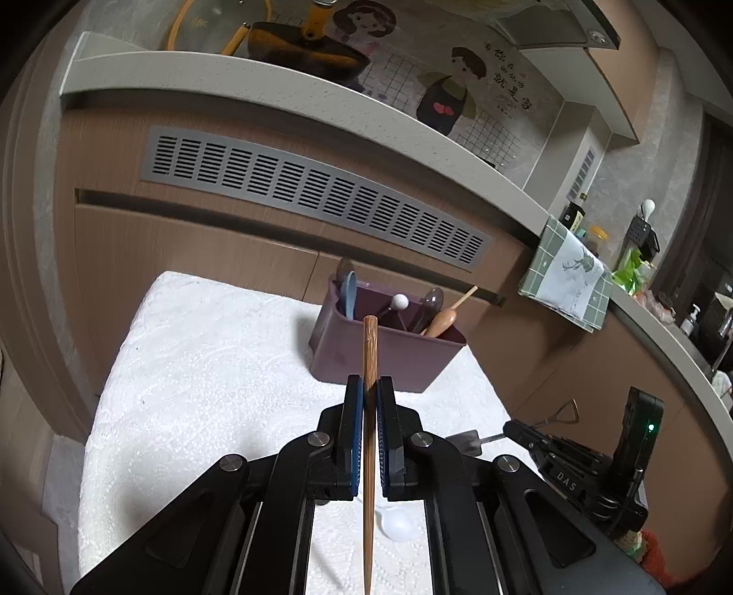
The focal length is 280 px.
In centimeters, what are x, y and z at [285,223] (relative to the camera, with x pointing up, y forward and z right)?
(12.3, 37.6, -11.7)

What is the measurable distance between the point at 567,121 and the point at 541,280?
953 millimetres

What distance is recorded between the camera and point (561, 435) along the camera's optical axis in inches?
27.83

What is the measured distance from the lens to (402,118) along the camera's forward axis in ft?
0.989

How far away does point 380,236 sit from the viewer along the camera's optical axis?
1.401ft

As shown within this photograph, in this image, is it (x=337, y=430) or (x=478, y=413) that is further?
(x=478, y=413)

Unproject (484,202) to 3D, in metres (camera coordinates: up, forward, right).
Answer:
(0.185, 0.434, 0.202)

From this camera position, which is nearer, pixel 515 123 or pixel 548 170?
pixel 515 123

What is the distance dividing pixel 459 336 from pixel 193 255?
405mm

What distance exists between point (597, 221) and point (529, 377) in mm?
737

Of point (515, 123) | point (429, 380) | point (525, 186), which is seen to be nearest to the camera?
point (429, 380)

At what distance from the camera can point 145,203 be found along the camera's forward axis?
0.960 ft

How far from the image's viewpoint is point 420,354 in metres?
0.341

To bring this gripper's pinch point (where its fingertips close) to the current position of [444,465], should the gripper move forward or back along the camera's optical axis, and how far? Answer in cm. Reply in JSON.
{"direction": "back", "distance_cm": 6.3}

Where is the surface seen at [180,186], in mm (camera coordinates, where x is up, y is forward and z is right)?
(167, 295, -254)

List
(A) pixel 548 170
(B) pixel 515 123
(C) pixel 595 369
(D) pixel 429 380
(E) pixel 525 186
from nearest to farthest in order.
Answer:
(D) pixel 429 380
(C) pixel 595 369
(B) pixel 515 123
(A) pixel 548 170
(E) pixel 525 186

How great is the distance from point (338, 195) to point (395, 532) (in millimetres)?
415

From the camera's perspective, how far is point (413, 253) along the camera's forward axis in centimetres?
46.3

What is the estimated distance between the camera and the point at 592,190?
0.875 metres

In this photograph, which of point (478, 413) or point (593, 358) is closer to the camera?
point (478, 413)

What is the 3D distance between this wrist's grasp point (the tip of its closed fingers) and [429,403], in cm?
29.3

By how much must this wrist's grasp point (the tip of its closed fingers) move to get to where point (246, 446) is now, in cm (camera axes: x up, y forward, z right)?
(-9.5, 9.8, -11.5)

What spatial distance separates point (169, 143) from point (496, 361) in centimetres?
87.7

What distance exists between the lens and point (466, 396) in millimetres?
434

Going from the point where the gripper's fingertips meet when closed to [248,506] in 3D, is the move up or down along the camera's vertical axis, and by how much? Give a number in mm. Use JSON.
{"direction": "down", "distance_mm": 17}

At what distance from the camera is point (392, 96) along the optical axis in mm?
732
